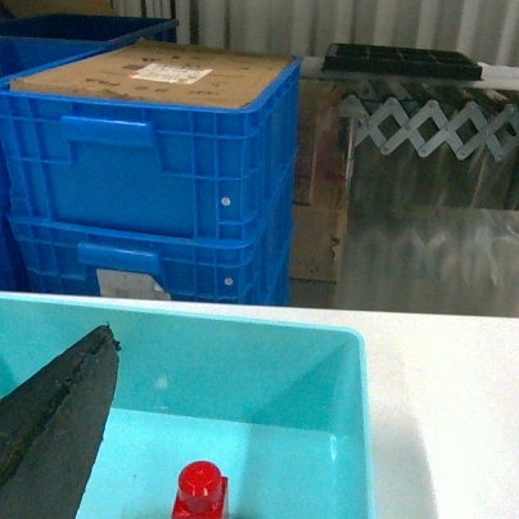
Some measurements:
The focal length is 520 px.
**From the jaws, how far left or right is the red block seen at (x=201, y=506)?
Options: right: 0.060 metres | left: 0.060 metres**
left: 0.060 metres

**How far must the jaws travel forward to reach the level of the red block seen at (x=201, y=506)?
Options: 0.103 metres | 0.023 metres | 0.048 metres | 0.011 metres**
0.103 metres

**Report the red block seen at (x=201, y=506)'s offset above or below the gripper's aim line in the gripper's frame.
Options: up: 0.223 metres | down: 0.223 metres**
down: 0.223 metres

